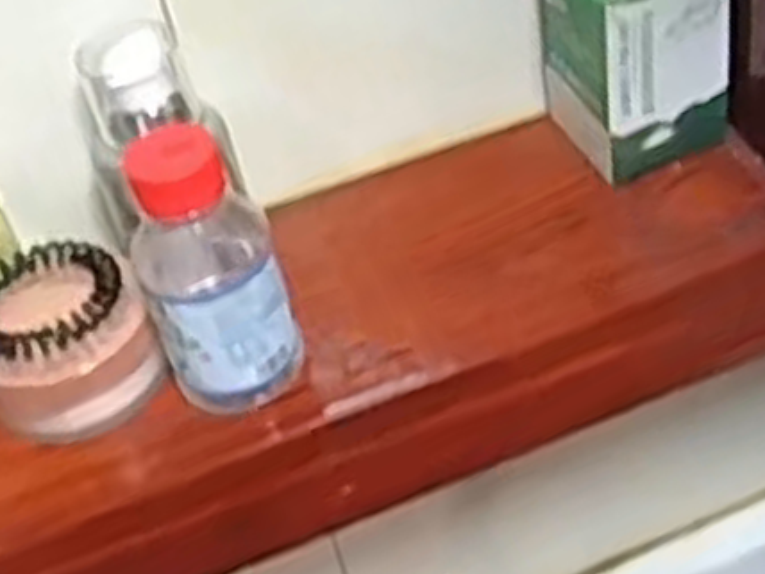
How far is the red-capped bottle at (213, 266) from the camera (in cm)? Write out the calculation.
Endpoints: (156, 128), (259, 407)
Actual size ≈ 9.9 cm
Apparent size = √((259 − 156)² + (407 − 128)²) = 297 px
Focal length ≈ 1340 px
Depth = focal length × actual size / apparent size = 1340 × 9.9 / 297 = 44.7 cm
